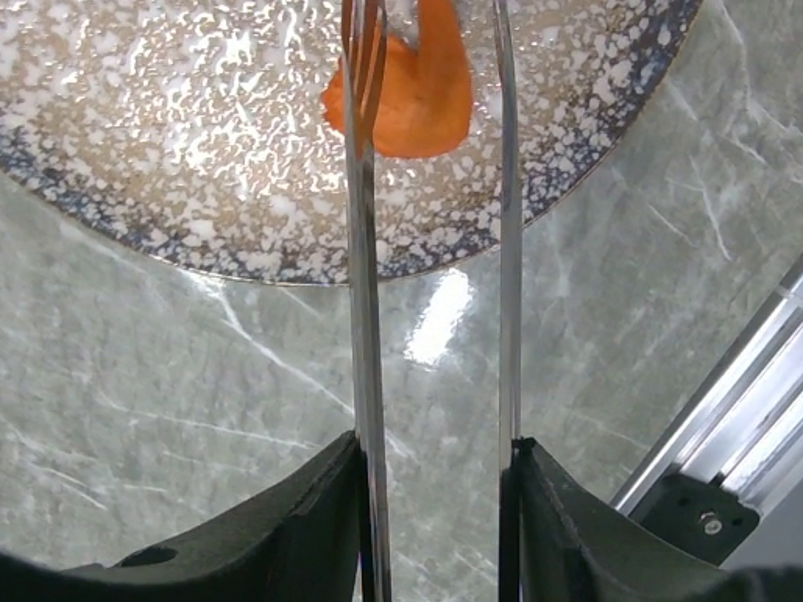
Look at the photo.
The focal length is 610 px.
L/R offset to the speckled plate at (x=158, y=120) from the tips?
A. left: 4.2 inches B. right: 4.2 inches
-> A
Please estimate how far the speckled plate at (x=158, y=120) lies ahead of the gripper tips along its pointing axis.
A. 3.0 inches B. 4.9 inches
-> B
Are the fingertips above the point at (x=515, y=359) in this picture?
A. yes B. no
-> B
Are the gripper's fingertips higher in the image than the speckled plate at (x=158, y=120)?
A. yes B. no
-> B
